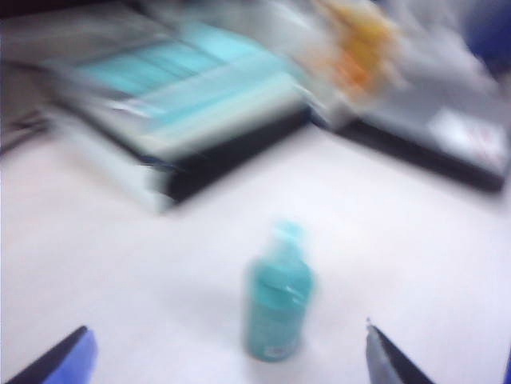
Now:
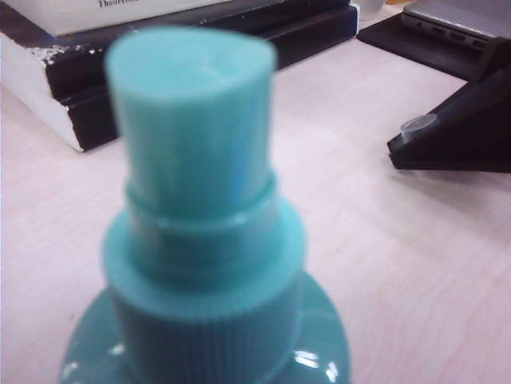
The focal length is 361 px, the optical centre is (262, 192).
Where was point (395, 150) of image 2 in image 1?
moved
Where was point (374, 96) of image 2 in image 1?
[333, 176]
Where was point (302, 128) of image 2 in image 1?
[290, 199]
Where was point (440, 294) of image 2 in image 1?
[351, 283]
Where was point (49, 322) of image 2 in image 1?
[186, 295]
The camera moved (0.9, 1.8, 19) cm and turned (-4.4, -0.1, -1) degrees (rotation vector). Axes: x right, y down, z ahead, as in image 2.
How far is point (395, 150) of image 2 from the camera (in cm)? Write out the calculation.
In image 1: it moved, so can't triangulate
Estimated depth ≈ 20.1 cm
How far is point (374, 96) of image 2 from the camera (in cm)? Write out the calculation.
In image 1: (333, 176)
Lens distortion: small
Corrected for the turn = (333, 176) rotated by (4.4, 0.1, 1) degrees = (335, 149)
Shift in y = 149 - 96 = 53 px
Pixels from centre = 149 - 192 = -43 px
Depth = (focal length * move down - pixels from centre * move ahead) / shift = (361 * 1.8 - (-43) * 19) / 53 = (649.8 - (-817)) / 53 = 1466.8 / 53 = 27.7 cm
